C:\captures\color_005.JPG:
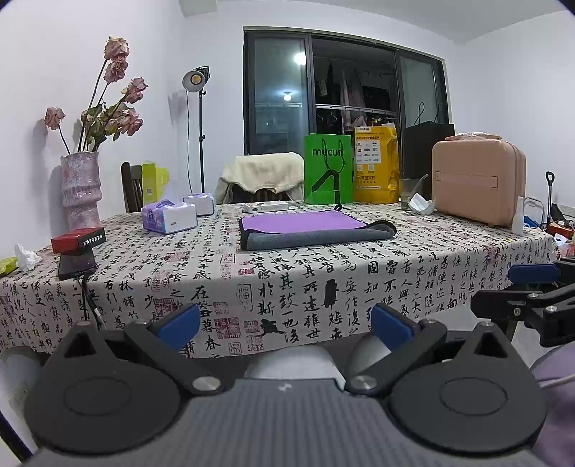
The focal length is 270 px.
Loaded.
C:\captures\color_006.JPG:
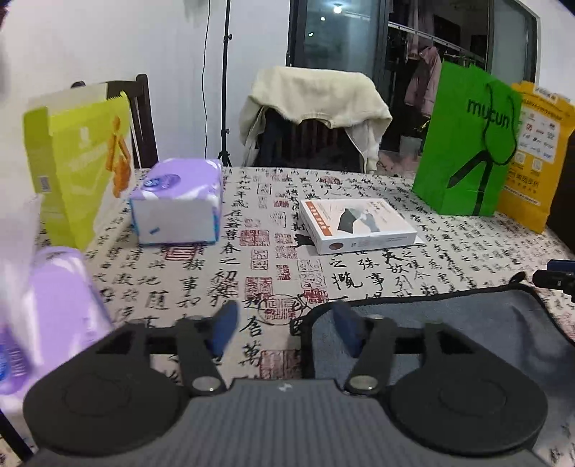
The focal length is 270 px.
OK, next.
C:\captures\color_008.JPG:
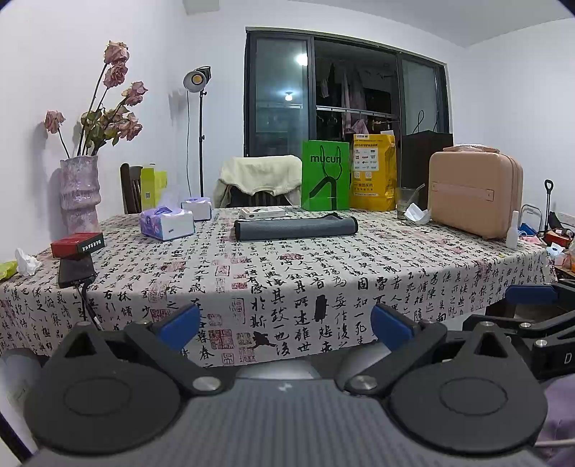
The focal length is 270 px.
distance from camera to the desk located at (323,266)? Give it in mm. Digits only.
441
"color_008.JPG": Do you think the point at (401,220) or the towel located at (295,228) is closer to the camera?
towel located at (295,228)
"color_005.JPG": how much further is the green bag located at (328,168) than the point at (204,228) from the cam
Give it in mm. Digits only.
342
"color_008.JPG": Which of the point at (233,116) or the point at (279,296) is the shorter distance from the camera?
point at (279,296)
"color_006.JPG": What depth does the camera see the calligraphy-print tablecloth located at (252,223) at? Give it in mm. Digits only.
343
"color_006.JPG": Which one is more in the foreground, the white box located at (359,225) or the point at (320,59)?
white box located at (359,225)
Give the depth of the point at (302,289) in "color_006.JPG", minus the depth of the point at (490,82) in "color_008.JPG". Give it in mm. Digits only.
-2055
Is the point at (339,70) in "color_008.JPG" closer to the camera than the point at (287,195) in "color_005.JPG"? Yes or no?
no
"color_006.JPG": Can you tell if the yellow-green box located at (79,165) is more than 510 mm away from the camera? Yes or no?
no
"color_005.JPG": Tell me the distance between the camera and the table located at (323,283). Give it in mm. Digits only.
366
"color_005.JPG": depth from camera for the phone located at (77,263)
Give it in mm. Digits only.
354
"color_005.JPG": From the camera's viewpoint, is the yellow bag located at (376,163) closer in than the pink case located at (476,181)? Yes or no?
no
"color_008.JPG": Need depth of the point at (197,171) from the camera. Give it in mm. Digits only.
2064
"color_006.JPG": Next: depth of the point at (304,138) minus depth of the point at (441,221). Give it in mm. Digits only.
777
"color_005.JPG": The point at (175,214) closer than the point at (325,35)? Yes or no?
yes
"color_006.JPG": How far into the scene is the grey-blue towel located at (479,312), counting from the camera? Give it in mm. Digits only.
211
